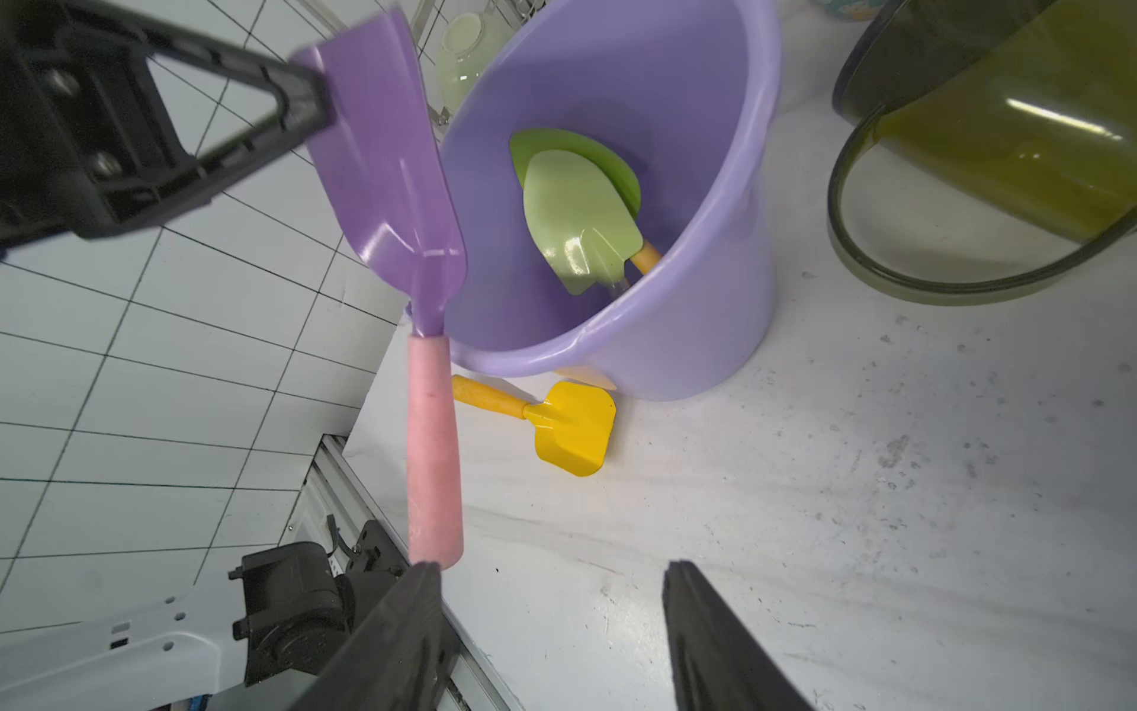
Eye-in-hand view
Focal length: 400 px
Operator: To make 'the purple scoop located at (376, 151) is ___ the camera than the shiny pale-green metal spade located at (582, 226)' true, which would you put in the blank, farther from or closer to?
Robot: closer to
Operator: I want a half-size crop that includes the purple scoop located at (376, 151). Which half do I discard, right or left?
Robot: right
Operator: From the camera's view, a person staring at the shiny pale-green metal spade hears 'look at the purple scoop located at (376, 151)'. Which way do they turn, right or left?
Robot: left
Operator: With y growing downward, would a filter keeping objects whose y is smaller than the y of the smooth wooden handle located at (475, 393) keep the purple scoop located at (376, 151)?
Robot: yes
